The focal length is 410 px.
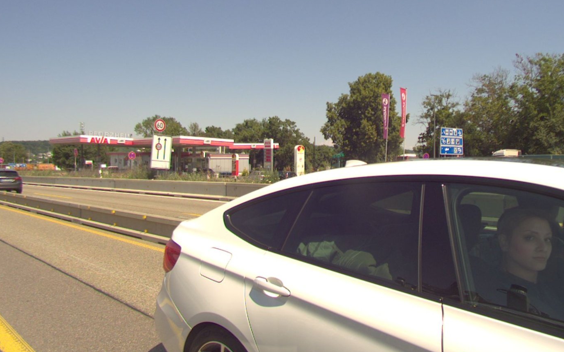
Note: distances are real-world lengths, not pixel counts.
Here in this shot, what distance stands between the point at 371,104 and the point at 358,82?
4.98m

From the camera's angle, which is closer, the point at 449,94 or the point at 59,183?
the point at 59,183

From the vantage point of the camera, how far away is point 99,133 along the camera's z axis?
173 feet

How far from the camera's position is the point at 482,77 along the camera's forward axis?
162 ft

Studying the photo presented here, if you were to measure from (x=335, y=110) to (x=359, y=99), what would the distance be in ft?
11.3

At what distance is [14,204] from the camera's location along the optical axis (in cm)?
1622

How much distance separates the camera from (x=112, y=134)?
53.8m

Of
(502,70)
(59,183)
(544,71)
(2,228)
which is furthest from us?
(502,70)

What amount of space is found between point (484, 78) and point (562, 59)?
8.58 meters

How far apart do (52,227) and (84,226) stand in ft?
2.26

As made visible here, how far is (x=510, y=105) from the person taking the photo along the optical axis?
1666 inches

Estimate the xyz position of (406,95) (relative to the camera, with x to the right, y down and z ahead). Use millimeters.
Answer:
(10613, -6645, 33583)

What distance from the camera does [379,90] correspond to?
3726 centimetres

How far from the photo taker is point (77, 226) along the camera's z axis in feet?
35.5

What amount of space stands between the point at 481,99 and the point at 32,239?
154 ft

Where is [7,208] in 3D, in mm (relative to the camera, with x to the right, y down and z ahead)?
(-10151, 1154, 16343)

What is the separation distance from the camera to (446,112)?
53.1 meters

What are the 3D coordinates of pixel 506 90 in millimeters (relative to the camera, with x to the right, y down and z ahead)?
(23623, -8710, 40555)

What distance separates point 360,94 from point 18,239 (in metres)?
33.8

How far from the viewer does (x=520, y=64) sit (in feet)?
153

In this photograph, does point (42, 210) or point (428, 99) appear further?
point (428, 99)

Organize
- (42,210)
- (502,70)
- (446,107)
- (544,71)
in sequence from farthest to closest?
(446,107)
(502,70)
(544,71)
(42,210)

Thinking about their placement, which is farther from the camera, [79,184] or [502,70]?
[502,70]
